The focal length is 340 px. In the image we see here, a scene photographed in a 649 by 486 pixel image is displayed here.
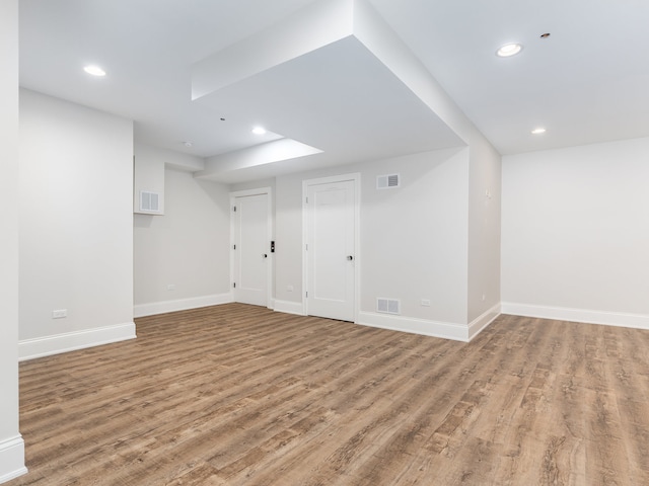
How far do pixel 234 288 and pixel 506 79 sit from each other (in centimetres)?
593

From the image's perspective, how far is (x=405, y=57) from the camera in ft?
8.63

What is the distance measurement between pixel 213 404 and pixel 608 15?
3.93 meters

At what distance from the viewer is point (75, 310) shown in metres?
3.83

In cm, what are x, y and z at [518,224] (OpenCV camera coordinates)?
(334, -32, 577)

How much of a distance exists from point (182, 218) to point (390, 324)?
424 cm

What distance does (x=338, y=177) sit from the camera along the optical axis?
5.43 metres

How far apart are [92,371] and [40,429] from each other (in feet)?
3.57

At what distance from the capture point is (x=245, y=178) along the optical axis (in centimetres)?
652

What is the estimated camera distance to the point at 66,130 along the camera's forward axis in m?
3.76

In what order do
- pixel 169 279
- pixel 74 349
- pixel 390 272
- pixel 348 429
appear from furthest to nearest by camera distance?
pixel 169 279 → pixel 390 272 → pixel 74 349 → pixel 348 429

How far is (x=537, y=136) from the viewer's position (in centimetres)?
483

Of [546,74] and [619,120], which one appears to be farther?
[619,120]

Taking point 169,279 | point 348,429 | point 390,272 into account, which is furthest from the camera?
point 169,279

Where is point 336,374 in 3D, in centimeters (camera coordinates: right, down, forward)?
(11, 123, 313)

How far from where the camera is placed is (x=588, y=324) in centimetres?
509

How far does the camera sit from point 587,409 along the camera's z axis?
2.48m

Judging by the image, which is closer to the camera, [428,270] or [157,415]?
[157,415]

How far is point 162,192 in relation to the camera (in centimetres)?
563

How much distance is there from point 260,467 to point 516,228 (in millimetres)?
5610

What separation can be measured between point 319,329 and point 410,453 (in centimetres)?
293

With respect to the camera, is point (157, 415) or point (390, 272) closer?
point (157, 415)

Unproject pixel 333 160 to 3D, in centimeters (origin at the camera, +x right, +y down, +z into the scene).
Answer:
(13, -125, 505)
